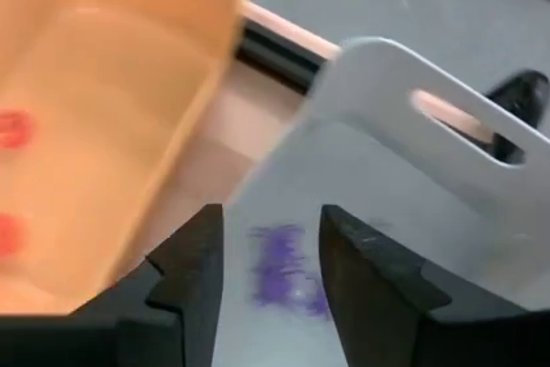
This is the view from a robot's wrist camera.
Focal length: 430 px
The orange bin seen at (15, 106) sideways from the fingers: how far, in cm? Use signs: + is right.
-14.7

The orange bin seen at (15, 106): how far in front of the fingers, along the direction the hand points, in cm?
15.6

